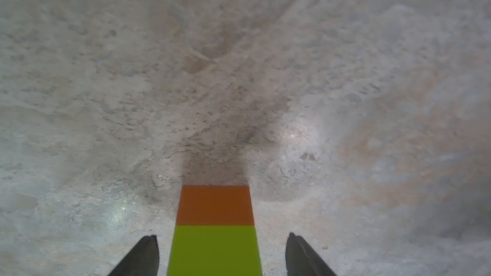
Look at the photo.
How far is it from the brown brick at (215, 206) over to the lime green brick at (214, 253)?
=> roughly 1.7 centimetres
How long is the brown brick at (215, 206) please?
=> roughly 3.0 centimetres
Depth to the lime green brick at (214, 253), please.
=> roughly 7.6 centimetres
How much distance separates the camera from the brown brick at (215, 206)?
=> roughly 8.9 centimetres
